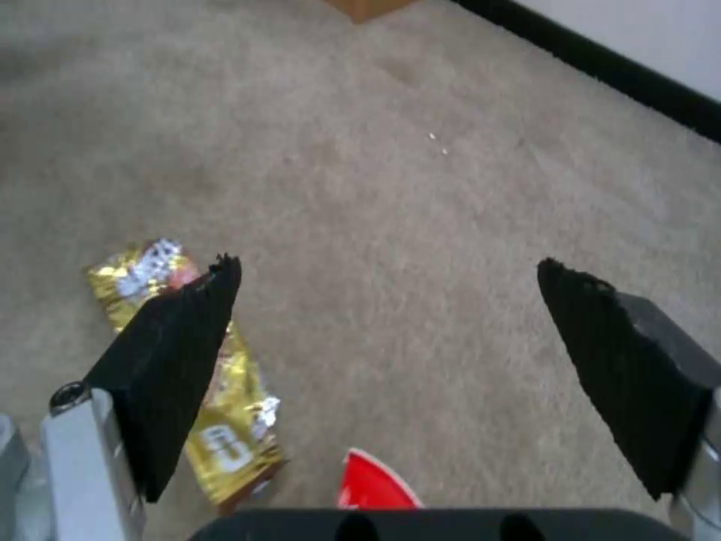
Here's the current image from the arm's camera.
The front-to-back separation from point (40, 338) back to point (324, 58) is 340 mm.
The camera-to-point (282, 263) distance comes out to 351 mm.
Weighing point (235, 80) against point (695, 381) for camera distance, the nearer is point (695, 381).
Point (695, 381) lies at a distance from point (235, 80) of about 555 mm.
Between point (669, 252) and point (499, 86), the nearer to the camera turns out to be point (669, 252).
